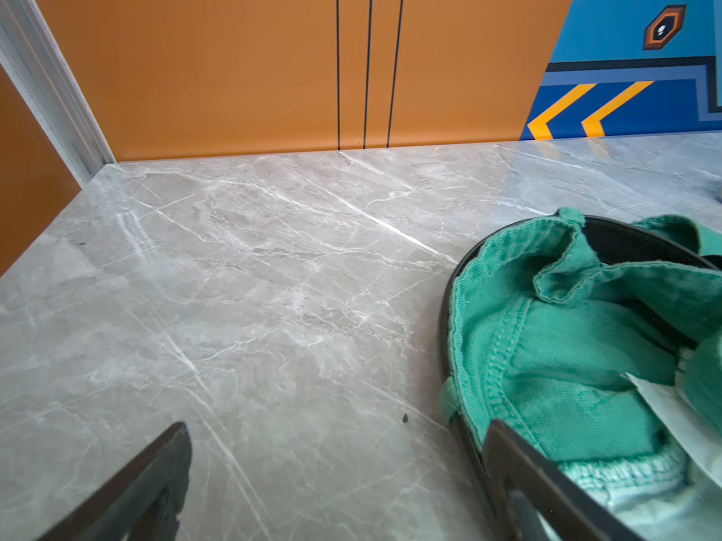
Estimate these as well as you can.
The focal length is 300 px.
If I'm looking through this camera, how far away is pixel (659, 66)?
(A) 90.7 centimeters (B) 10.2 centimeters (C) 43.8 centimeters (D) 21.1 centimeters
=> C
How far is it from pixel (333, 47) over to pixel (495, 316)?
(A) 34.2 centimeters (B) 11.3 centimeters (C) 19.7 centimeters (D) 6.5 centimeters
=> A
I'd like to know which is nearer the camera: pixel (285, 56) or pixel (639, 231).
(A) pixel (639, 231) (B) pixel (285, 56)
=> A
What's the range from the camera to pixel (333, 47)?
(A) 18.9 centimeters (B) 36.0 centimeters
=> B
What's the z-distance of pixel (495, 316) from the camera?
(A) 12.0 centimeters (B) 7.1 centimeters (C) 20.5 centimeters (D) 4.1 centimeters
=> C
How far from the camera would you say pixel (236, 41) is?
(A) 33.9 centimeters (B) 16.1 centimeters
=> A
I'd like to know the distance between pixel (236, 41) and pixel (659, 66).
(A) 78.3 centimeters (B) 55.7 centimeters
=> B
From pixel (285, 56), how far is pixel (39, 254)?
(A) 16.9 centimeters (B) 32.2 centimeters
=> B
